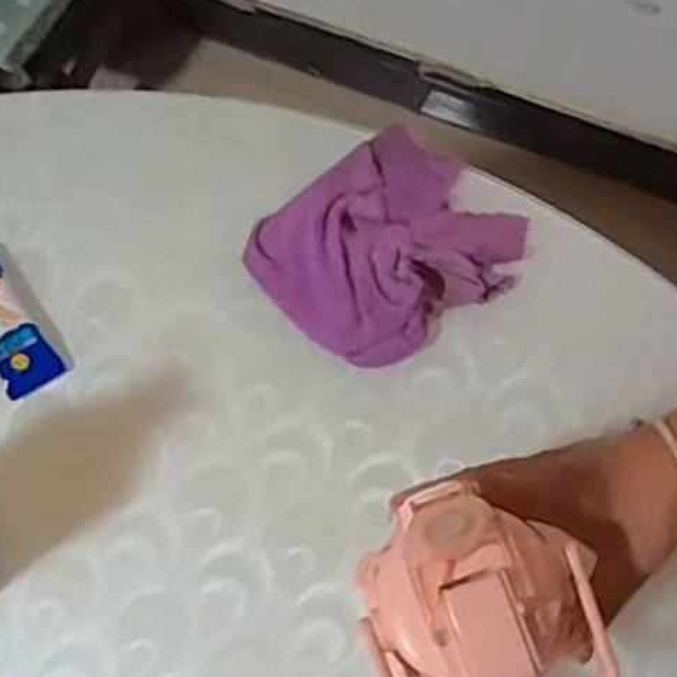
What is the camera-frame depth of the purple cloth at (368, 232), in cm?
62.5
